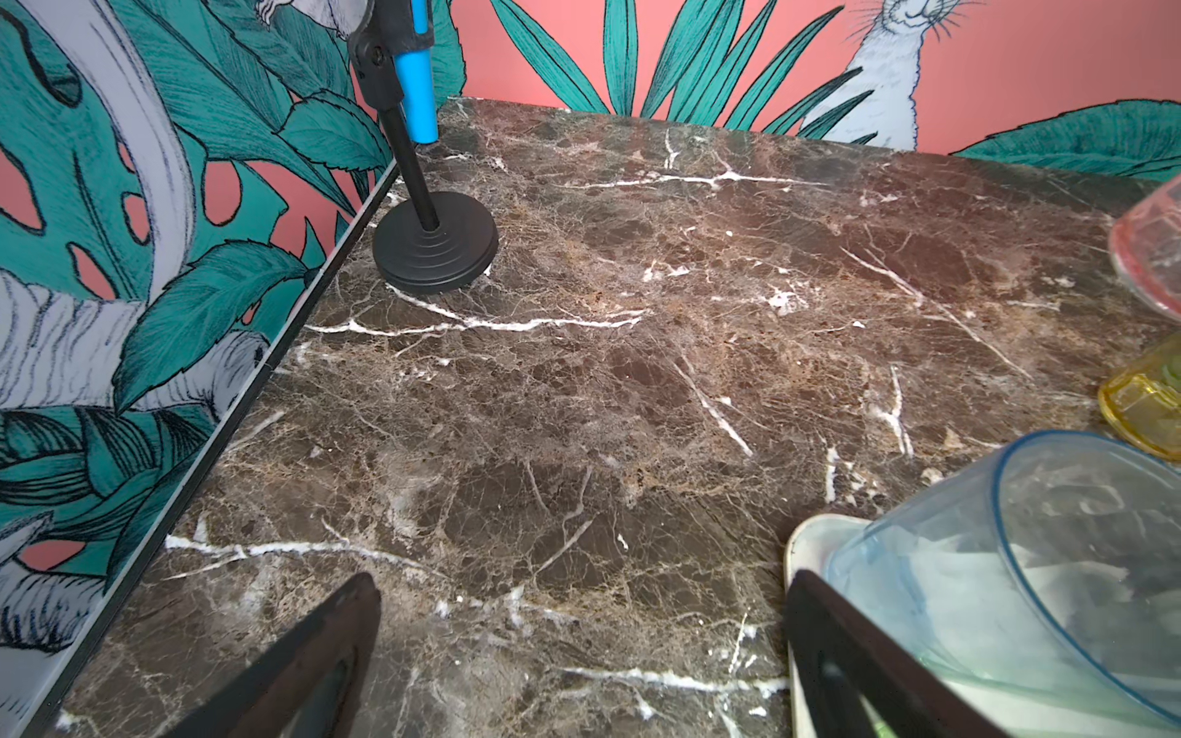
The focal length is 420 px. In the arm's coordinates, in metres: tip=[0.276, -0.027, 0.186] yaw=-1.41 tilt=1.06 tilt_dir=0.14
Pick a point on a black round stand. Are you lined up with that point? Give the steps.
Black round stand: at (428, 262)
Going straight down, the gripper lands at: (567, 632)
Offset right in the picture ≈ -0.122 m
Offset up in the picture ≈ 0.257 m
Picture right, in the arm's axes = (cos(yaw), sin(yaw)) = (cos(-1.41), sin(-1.41)) = (0.160, -0.987)
Picture up, in the arm's axes = (-sin(yaw), cos(yaw)) = (0.987, 0.160)
Move = offset right × picture right + offset up × picture up = -0.122 × (0.160, -0.987) + 0.257 × (0.987, 0.160) = (0.234, 0.162) m
New position = tip + move = (0.276, -0.027) + (0.234, 0.162) = (0.510, 0.135) m
Distance to move = √(0.234² + 0.162²) = 0.285 m
Lined up (within 0.02 m)? 0.285 ≥ 0.02, so no
